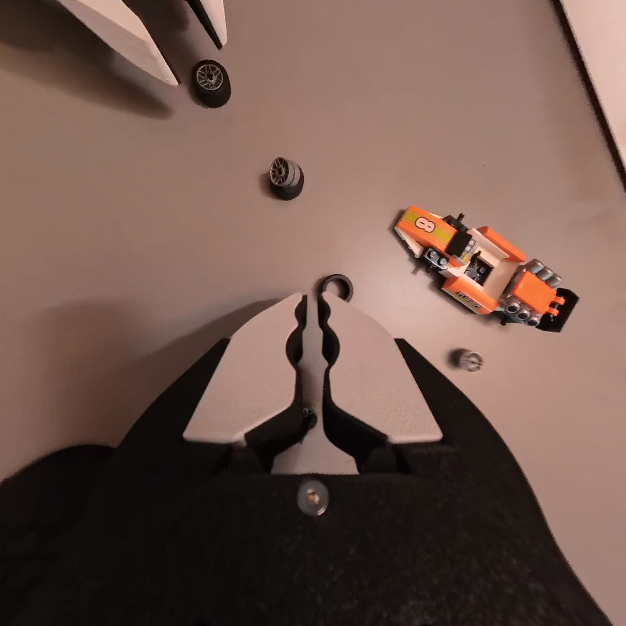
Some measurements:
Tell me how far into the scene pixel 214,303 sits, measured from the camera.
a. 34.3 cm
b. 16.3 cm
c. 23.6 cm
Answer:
b
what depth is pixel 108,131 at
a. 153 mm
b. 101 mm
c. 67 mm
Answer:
a
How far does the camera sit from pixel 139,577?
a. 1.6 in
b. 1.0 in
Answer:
a
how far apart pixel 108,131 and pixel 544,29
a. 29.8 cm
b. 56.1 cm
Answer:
a
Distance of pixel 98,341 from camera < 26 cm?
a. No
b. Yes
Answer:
b
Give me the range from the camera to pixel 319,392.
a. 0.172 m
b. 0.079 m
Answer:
a
